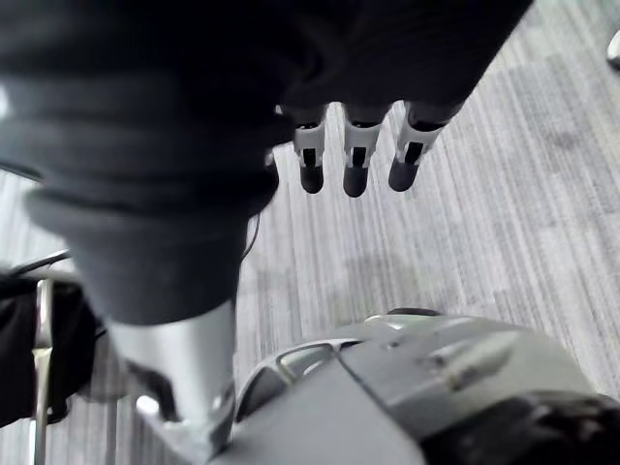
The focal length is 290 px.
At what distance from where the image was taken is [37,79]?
0.140 ft

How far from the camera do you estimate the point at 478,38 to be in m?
0.068

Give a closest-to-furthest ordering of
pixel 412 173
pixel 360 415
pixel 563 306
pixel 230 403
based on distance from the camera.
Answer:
pixel 230 403 < pixel 360 415 < pixel 412 173 < pixel 563 306

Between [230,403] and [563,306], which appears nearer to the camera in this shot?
[230,403]

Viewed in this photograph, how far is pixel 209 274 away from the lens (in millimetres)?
65

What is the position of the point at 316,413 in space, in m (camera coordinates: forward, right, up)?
(0.130, 0.006, -0.075)

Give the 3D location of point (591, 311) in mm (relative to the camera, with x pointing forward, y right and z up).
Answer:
(463, 461, -108)

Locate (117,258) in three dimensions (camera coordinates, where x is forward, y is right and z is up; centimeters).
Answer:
(5.8, -3.6, -0.3)

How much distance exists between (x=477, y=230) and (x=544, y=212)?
0.363 ft

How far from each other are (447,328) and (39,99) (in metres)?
0.234

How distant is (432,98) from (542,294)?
1.815ft

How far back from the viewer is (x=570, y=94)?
0.543 m

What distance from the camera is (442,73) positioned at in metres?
0.077

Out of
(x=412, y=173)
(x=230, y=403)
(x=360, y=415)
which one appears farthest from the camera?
(x=412, y=173)

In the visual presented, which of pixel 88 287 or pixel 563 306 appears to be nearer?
pixel 88 287

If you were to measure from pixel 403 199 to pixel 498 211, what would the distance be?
0.547ft

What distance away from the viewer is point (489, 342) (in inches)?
7.22

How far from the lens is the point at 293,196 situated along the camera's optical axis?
0.666 m

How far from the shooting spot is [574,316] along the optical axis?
0.468 metres

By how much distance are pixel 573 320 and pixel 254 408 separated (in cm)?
56.4

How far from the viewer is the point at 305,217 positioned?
0.644 meters

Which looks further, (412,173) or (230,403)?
(412,173)
